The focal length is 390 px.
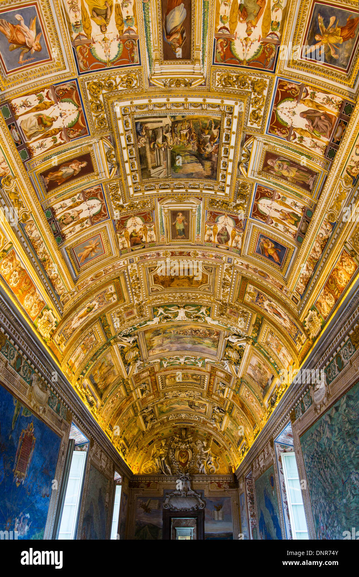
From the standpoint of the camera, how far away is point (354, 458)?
871cm

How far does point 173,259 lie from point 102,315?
3609 millimetres

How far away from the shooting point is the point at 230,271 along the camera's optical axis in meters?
14.7

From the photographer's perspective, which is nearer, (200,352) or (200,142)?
(200,142)

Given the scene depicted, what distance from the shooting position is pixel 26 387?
1054 centimetres

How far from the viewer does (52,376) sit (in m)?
12.5

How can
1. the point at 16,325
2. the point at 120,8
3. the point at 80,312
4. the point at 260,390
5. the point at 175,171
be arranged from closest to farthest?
the point at 120,8 < the point at 16,325 < the point at 175,171 < the point at 80,312 < the point at 260,390

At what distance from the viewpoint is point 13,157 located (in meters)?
8.97

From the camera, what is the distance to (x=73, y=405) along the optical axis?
14734 millimetres

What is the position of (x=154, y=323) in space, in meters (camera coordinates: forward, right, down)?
(17.97, -1.17, 1.61)

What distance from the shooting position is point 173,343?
20.1 meters

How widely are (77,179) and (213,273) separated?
650 cm

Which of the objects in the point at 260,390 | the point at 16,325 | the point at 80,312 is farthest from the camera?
the point at 260,390

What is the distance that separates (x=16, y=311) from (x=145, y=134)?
5.64 m

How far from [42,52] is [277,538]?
1785 centimetres

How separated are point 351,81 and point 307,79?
963 millimetres

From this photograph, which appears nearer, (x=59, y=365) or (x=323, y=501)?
(x=323, y=501)

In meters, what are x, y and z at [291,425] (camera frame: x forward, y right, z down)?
(14.27, 4.09, 4.98)

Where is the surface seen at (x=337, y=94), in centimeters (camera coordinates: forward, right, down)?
(821, 332, -406)

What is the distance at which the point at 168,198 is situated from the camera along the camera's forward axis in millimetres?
12414

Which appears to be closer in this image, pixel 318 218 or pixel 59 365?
pixel 318 218

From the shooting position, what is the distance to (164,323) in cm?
1836

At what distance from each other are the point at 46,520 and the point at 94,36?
1267cm
